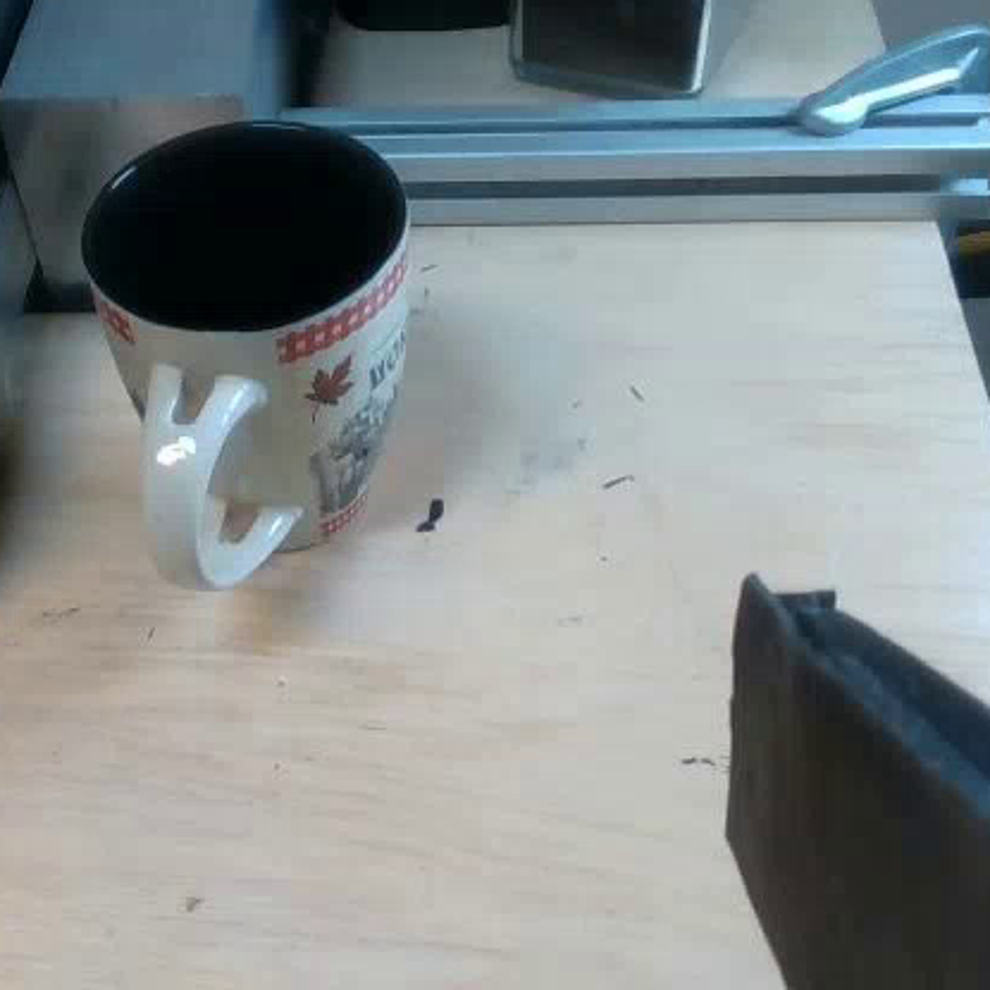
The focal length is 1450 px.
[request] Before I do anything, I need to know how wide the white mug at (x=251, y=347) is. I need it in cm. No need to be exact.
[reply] Something like 7 centimeters.
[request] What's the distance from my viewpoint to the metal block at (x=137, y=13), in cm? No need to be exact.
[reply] It's 48 centimeters away.
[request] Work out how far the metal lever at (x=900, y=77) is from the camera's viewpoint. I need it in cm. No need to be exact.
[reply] That's 48 centimeters.
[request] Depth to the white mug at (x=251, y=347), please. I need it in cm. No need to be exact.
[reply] That's 34 centimeters.
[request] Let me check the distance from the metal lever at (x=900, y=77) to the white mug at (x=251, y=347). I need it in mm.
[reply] It's about 269 millimeters.
